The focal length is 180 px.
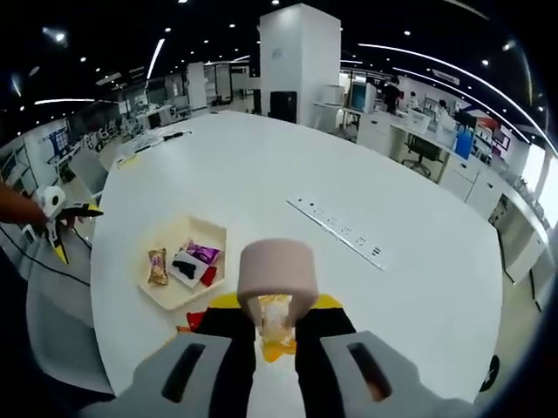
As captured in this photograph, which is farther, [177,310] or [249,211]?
[249,211]

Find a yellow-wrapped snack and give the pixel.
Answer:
(275, 323)

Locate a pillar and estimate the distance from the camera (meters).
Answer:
(298, 56), 2.034 meters

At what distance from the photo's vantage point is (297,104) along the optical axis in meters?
2.549

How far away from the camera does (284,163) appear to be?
0.666 metres

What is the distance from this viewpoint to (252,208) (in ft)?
1.534

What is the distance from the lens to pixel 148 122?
13.359 ft

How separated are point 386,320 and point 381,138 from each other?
219.6cm

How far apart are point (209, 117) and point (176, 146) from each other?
83.2 cm

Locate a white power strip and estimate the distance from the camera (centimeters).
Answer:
[337,233], 39.8 centimeters

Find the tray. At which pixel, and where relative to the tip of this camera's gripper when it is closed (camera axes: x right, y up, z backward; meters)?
(180,266), offset (-0.189, -0.046, -0.172)

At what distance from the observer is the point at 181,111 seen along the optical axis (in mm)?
4835

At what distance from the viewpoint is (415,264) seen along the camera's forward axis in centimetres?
31.4

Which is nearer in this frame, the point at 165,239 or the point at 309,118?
the point at 165,239

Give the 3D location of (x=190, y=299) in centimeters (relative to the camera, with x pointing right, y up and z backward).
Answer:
(-14.1, -14.4, -25.4)

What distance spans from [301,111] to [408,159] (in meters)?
2.070

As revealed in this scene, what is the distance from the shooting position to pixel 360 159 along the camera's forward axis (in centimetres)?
71.0

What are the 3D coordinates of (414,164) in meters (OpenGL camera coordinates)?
(2.332, 0.801, -2.416)

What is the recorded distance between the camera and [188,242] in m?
0.354

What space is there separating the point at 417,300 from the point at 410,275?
2.33 inches

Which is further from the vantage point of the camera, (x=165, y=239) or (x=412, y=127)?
(x=412, y=127)
